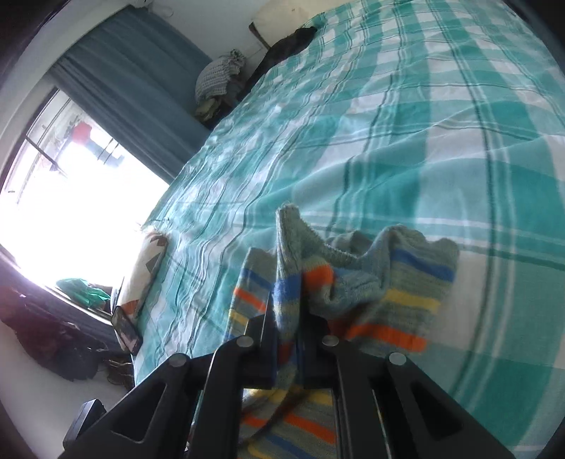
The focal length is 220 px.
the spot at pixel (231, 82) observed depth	157 centimetres
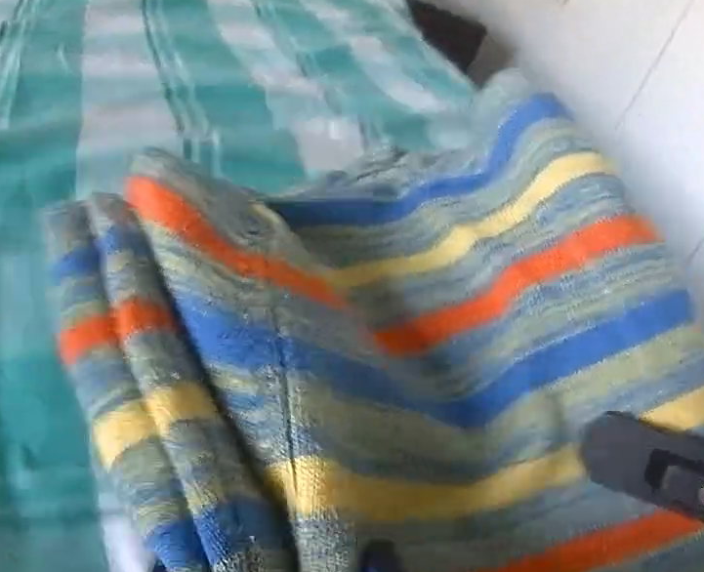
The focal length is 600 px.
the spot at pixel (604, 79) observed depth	141 centimetres
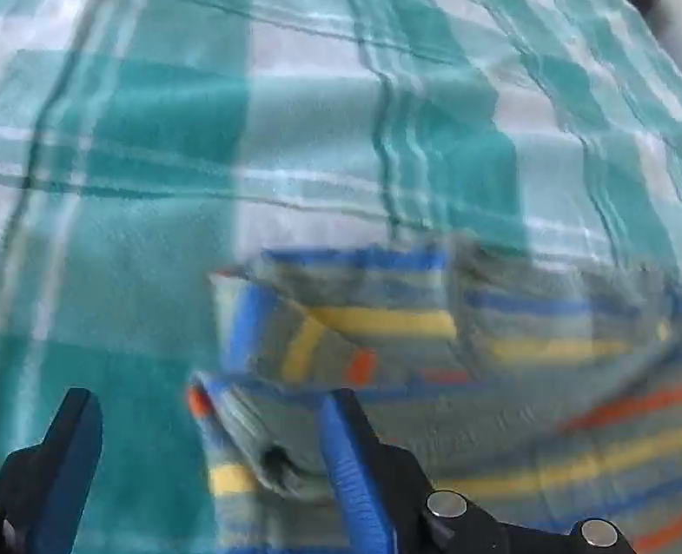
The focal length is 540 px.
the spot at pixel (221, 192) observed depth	23 centimetres
